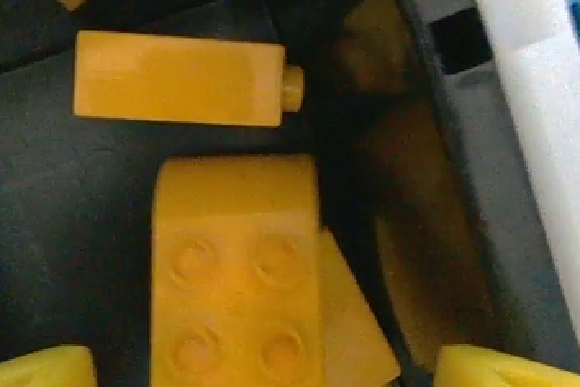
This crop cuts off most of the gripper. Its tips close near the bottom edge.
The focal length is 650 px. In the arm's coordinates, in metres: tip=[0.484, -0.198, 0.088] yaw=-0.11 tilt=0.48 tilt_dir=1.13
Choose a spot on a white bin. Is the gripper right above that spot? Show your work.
White bin: pixel (566, 168)
Where the gripper would land: (243, 330)
Error right in the picture: about 0.036 m
Error up in the picture: about 0.031 m
Picture right, in the arm's axes = (cos(yaw), sin(yaw)) = (cos(-0.11), sin(-0.11)) = (0.994, -0.110)
Picture up, in the arm's axes = (-sin(yaw), cos(yaw)) = (0.110, 0.994)
Move = error right * picture right + error up * picture up = 0.036 * (0.994, -0.110) + 0.031 * (0.110, 0.994) = (0.039, 0.027) m
Target = tip + move = (0.484, -0.198) + (0.039, 0.027) = (0.523, -0.171) m
Distance to move = sqrt(0.039^2 + 0.027^2) = 0.047 m
Lined up (within 0.02 m)? 0.047 >= 0.02, so no
